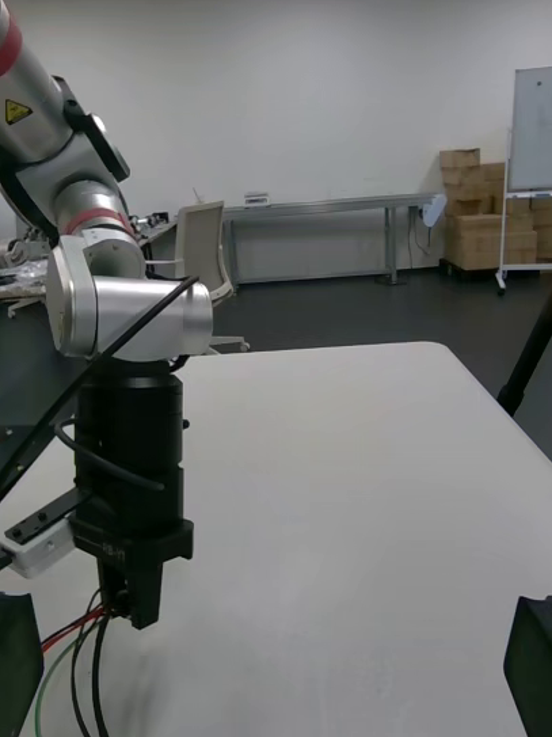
From the viewpoint of this photo, pixel (x=507, y=120) is four hundred eighty-six centimetres away.
The picture puts pixel (x=328, y=677) at a depth of forty-two centimetres.
Measured point to point, pixel (x=228, y=293) and pixel (x=507, y=120) are three hundred fifty centimetres apart.
Pixel (x=228, y=293) appears at a camera distance of three hundred twenty-one centimetres.
Straight-line distance, pixel (x=511, y=251) to pixel (x=487, y=397): four hundred thirty-four centimetres.
Seen from the camera, of pixel (x=487, y=397) and pixel (x=412, y=95) the further one is pixel (x=412, y=95).
